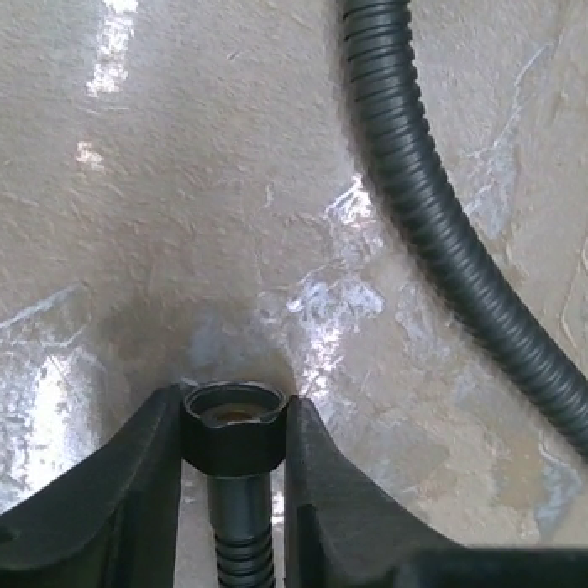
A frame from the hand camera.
[request] whats the distance gripper tips -> the ribbed hose located at (410, 178)
[cm] A rough figure will do. Digits only.
[reply] 6
